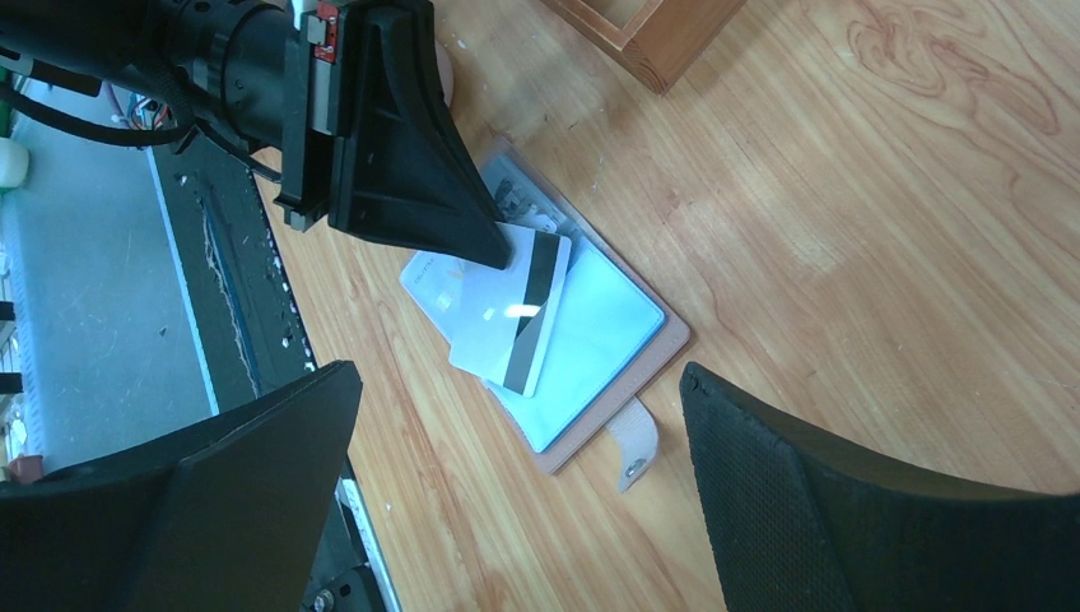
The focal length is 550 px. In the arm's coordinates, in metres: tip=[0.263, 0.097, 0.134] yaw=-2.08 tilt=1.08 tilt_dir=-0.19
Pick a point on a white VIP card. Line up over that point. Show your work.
White VIP card: at (507, 309)
Spot straight below the gripper: (653, 376)
Gap right in the picture ≈ -0.073 m
Gap up in the picture ≈ 0.035 m
Picture right, in the arm's axes = (cos(yaw), sin(yaw)) = (cos(-2.08), sin(-2.08)) = (-0.487, -0.873)
Picture up, in the arm's axes = (-sin(yaw), cos(yaw)) = (0.873, -0.487)
Move = gap right × picture right + gap up × picture up = -0.073 × (-0.487, -0.873) + 0.035 × (0.873, -0.487) = (0.066, 0.047) m
Goal = tip + move = (0.263, 0.097) + (0.066, 0.047) = (0.329, 0.144) m
Length of the move = √(0.066² + 0.047²) = 0.081 m
Lined up before the move (within 0.02 m)? 0.081 ≥ 0.02, so no
